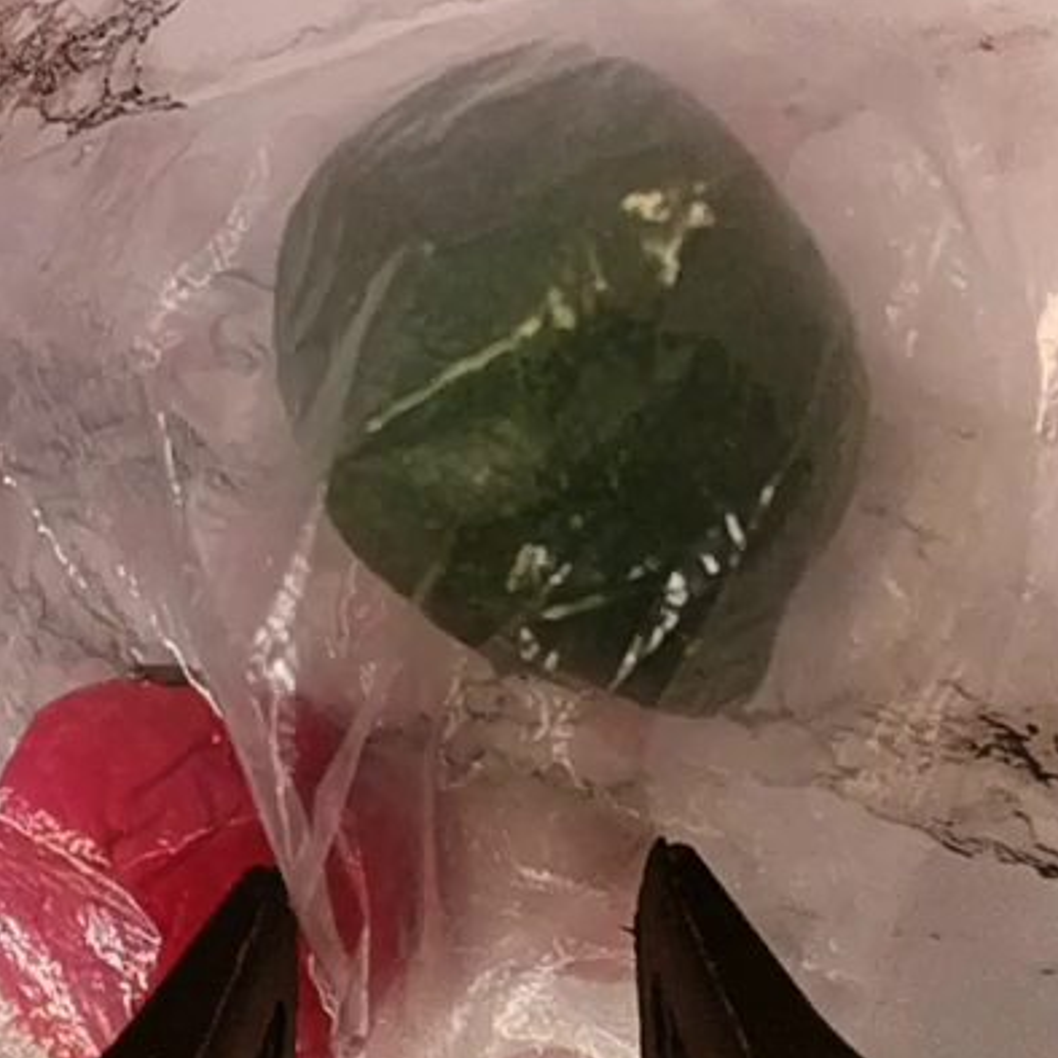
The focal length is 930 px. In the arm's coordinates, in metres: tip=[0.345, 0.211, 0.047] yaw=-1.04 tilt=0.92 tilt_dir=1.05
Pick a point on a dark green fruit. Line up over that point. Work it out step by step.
Dark green fruit: at (570, 369)
Where the gripper would land: (604, 856)
Offset right in the image ≈ 0.015 m (measured in the arm's xy plane; from this camera angle, the point appears left of the landing spot)
Offset up in the image ≈ 0.061 m
Image right, in the arm's axes = (cos(yaw), sin(yaw)) = (cos(-1.04), sin(-1.04)) = (0.506, -0.862)
Image up, in the arm's axes = (-sin(yaw), cos(yaw)) = (0.862, 0.506)
Move = offset right × image right + offset up × image up = 0.015 × (0.506, -0.862) + 0.061 × (0.862, 0.506) = (0.060, 0.018) m
New position = tip + move = (0.345, 0.211) + (0.060, 0.018) = (0.405, 0.229) m
Length of the move = √(0.060² + 0.018²) = 0.063 m
Already lined up (within 0.02 m)? 0.063 ≥ 0.02, so no
